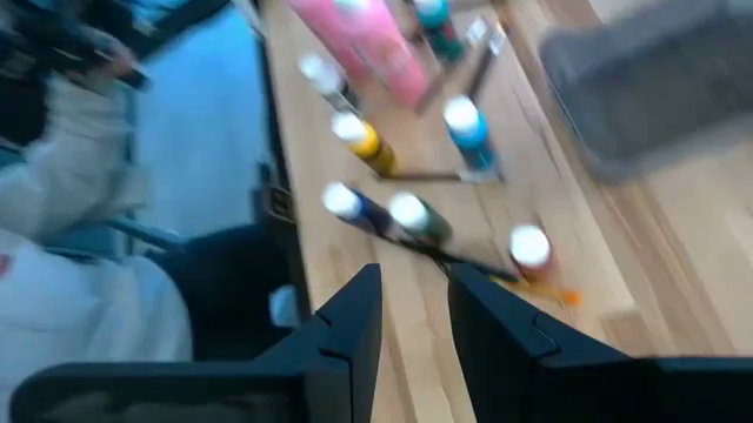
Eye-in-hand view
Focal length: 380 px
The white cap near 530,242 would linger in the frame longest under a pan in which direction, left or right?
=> right
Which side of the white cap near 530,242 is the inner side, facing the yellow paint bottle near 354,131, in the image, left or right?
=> left
